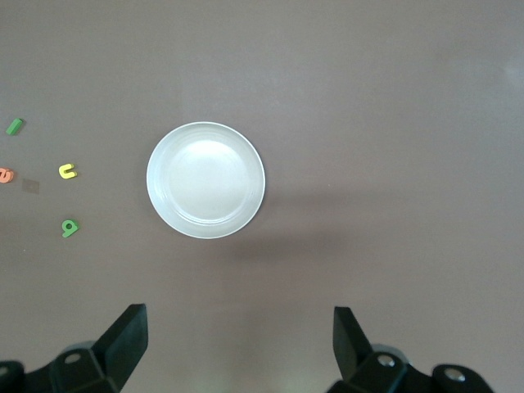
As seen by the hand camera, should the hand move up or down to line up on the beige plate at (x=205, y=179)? Up.
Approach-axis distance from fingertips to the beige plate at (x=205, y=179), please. 40 centimetres.
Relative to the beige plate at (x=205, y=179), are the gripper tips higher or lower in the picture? Lower.
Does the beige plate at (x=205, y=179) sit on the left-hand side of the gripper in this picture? Yes.
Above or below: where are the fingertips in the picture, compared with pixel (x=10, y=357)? Above.
